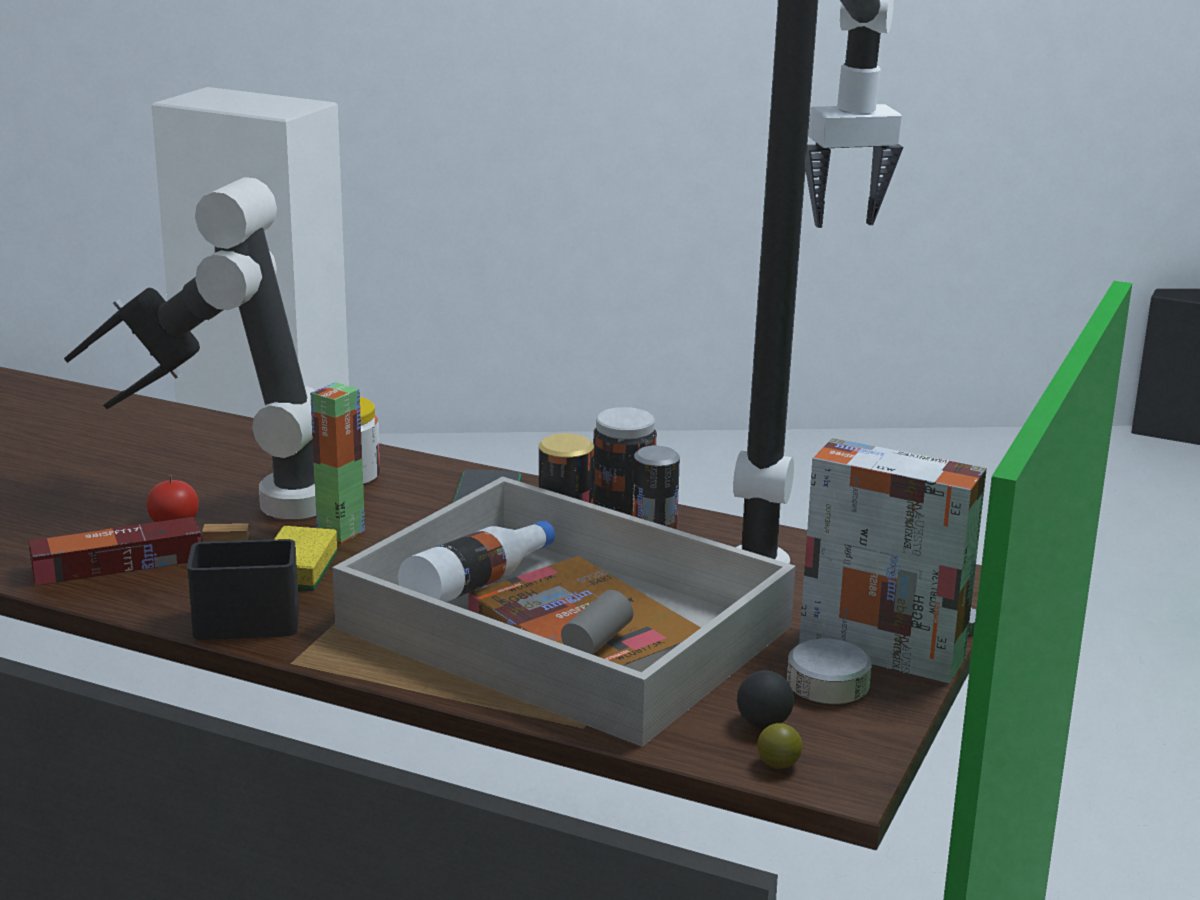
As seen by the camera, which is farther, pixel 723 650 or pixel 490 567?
pixel 490 567

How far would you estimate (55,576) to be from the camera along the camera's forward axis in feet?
6.623

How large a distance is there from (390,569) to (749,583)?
0.399 metres

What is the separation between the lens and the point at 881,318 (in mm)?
4494

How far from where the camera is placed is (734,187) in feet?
14.214

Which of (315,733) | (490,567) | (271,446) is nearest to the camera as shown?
(490,567)

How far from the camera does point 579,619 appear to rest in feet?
5.947

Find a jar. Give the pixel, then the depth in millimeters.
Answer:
[619, 454], 2160 millimeters

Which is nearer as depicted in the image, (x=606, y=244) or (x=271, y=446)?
(x=271, y=446)

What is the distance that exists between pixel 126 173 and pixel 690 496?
154.3cm

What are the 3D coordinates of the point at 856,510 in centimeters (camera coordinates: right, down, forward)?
(26.4, 6.2, 182.7)

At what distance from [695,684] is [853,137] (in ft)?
2.692

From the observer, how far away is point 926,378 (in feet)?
14.984

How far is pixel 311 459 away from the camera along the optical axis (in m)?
2.185

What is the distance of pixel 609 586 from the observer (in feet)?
6.471

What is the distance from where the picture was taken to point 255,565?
195.0cm

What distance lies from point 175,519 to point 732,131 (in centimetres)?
248.1

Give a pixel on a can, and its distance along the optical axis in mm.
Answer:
(829, 671), 1800 mm

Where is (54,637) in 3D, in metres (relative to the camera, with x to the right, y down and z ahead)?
(-1.083, 0.372, 3.522)
